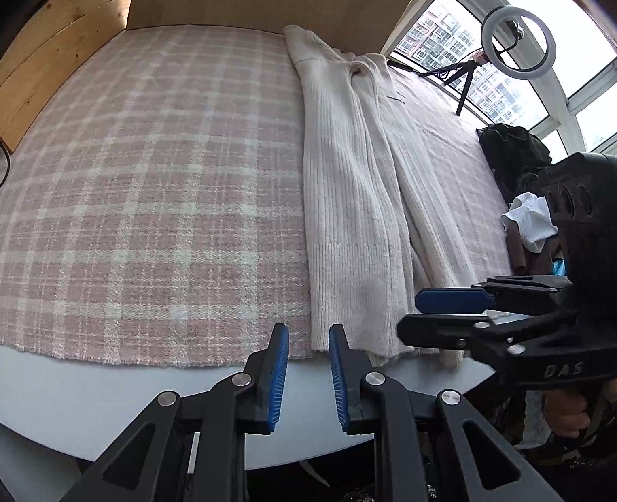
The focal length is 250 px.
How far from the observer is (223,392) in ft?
0.216

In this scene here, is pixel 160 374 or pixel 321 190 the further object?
pixel 321 190

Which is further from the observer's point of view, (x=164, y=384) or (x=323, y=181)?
(x=323, y=181)

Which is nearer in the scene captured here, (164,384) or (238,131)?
(164,384)

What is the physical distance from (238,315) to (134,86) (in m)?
0.302

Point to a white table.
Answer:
[112,392]

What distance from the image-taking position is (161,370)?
12.9 cm

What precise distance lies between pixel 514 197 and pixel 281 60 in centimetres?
54.5

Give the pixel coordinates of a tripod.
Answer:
[513,35]

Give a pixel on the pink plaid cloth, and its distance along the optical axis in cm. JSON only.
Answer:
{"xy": [153, 173], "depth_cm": 17.6}

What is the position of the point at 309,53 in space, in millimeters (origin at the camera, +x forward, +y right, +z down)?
(285, 1, -293)

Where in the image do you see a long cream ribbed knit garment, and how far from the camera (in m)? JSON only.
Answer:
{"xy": [354, 185], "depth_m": 0.200}

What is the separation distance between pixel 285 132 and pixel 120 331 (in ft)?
0.747

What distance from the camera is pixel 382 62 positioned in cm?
33.2

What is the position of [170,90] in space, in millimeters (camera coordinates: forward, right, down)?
(215, -160, -191)

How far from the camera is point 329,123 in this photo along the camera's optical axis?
0.220 metres

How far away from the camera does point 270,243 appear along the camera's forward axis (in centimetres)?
18.6

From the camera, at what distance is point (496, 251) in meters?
0.326

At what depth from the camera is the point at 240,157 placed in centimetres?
20.7

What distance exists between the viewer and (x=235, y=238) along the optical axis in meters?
0.180

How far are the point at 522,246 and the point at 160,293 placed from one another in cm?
52.6
